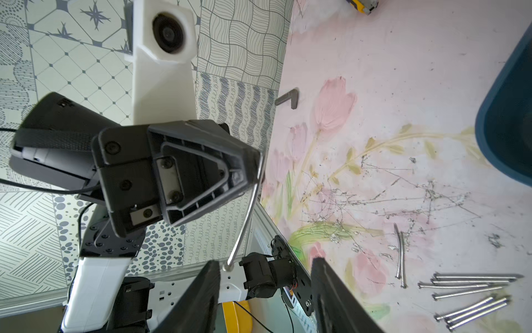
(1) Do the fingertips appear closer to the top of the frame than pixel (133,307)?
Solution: yes
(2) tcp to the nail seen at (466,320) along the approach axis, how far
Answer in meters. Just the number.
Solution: 0.057
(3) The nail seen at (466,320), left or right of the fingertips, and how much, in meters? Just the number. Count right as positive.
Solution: +0.235
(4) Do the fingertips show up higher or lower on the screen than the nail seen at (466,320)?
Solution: higher
